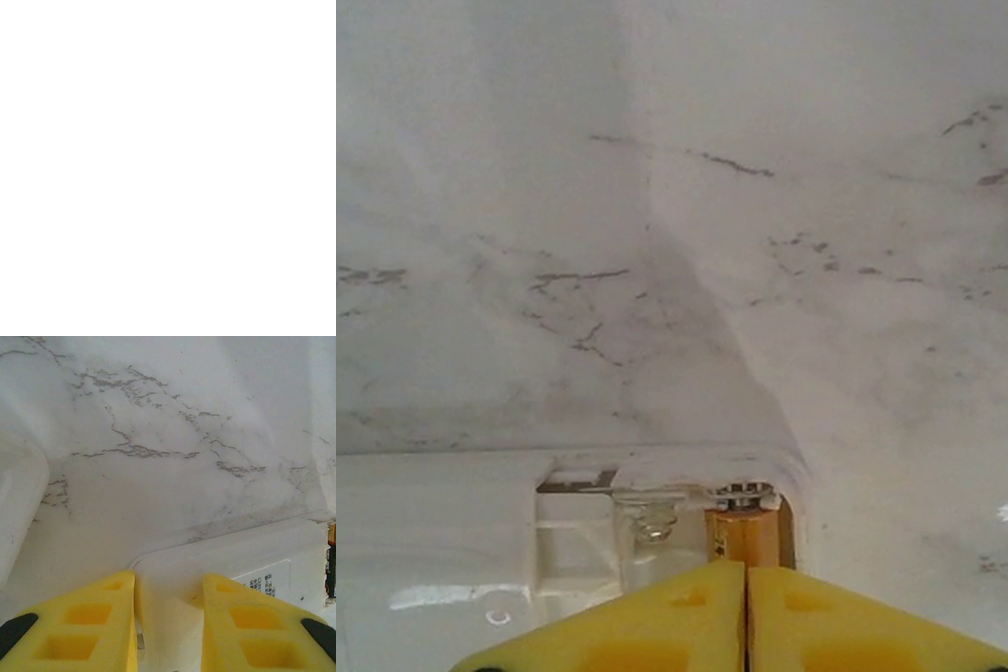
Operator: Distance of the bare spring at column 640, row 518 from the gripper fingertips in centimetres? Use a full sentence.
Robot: The distance separating the bare spring at column 640, row 518 from the fingertips is 1.8 cm.
